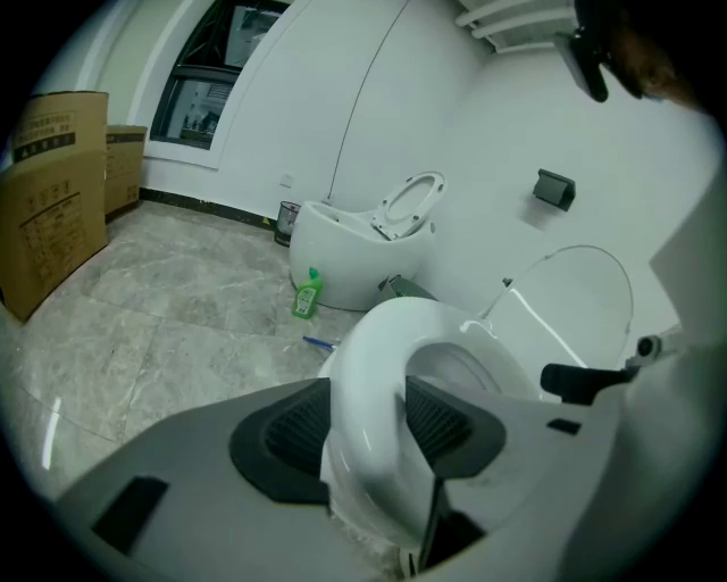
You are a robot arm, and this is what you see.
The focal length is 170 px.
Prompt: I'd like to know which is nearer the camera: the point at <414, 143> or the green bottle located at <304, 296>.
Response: In the comparison between the point at <414, 143> and the green bottle located at <304, 296>, the closer to the camera is the green bottle located at <304, 296>.

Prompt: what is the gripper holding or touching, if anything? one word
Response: toilet

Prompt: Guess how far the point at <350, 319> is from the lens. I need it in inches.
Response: The range from the camera to the point at <350, 319> is 34.1 inches.

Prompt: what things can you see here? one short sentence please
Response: there are cardboard boxes, a green bottle, a small bin, two white toilet-like fixtures, a window and a gripper.

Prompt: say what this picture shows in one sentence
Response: a gripper reaches around the rim of a white toilet in a room with a grey marble-look floor, with another white fixture, a green bottle and some cardboard boxes nearby.

